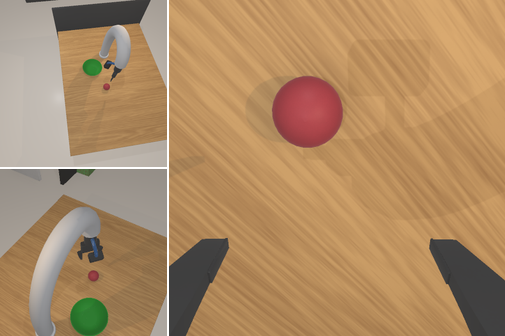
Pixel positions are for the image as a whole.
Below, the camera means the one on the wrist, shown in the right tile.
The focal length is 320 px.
What's the spatial distance between point (293,295) and the ball at (307,111)? Give it in centimeters. Tell me briefly.
It's about 22.2 cm.

distance from camera to point (293,295)? Give it in centimeters. Tell me briefly.
The depth is 35.8 cm.

Let me know the depth of the ball at (307,111). Give it in centimeters. Tell me briefly.
Close to 23.2 cm.

How far away from the viewer does point (391,67) sit? Give it in centimeters. Tell me briefly.
Depth: 27.7 cm.

State how much farther from the camera point (308,288) is than point (237,51). Give it in centimeters. Tell me briefly.
That's about 8.5 cm.

the depth at point (421,274)? Give it in centimeters. Tell me briefly.
I'd say 35.2 cm.

Range to point (215,109)? Give it in centimeters. Tell me briefly.
Point (215,109) sits about 28.6 cm away.

